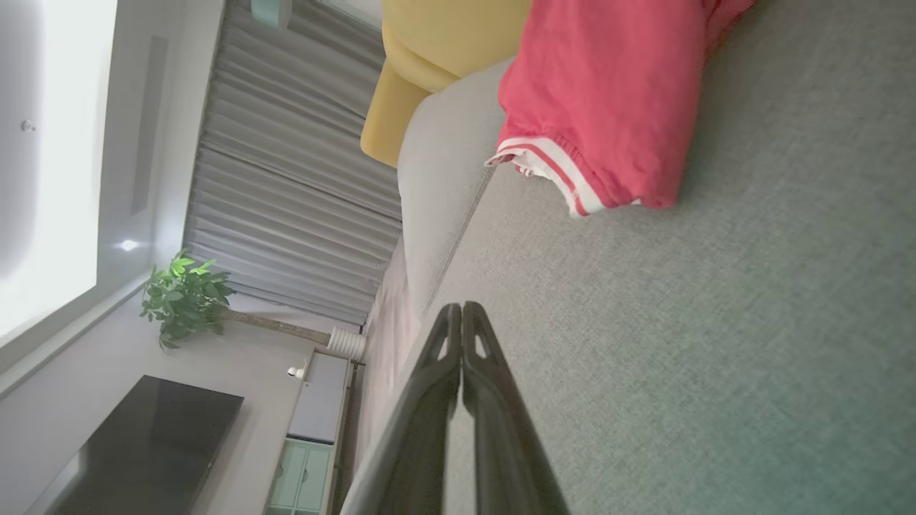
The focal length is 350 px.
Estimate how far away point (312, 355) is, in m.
3.060
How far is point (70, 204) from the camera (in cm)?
235.5
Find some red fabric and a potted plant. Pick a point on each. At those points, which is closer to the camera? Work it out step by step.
Red fabric: pixel (599, 86), depth ~ 16.5 cm
Potted plant: pixel (186, 292), depth ~ 292.9 cm
Depths: 16.5 < 292.9
Closer: red fabric
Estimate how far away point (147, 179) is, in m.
3.096
